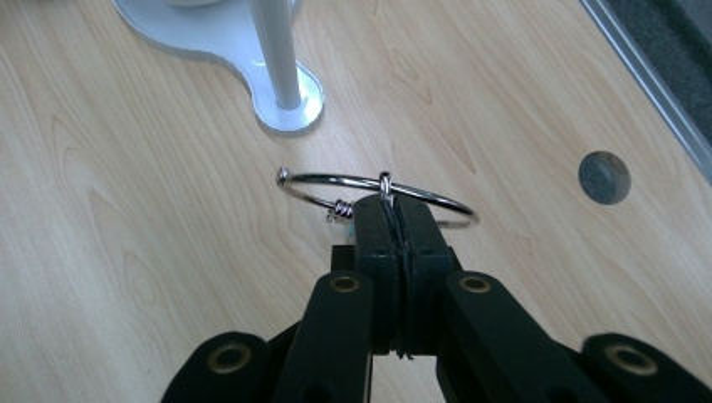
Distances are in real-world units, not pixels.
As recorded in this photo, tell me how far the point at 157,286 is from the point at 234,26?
22.1cm

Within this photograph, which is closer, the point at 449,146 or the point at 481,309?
the point at 481,309

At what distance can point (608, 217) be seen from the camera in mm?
319

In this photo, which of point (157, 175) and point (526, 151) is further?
point (526, 151)

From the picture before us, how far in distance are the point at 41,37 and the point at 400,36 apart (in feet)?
1.00

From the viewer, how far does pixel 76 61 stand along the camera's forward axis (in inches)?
11.85

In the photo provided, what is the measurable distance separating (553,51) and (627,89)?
0.08 m

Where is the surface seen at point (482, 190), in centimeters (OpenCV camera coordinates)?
(11.0, -1.0, 31.2)

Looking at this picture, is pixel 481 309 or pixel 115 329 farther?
pixel 115 329

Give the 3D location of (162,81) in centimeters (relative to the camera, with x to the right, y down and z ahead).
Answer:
(-16.2, -10.2, 30.5)

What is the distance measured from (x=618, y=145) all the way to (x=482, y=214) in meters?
0.15

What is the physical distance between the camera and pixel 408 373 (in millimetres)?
281

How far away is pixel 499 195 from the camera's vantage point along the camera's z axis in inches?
12.31

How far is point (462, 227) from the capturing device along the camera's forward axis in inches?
11.97

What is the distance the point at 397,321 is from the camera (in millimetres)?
86

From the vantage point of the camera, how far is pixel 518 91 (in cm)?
33.2

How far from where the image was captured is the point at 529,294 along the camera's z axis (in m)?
0.30

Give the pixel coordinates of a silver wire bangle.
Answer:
(348,180)
